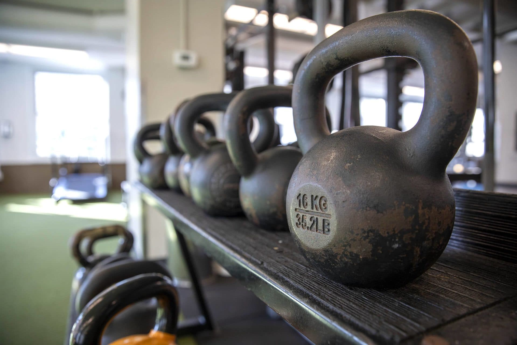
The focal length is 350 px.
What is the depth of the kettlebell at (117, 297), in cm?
114.6
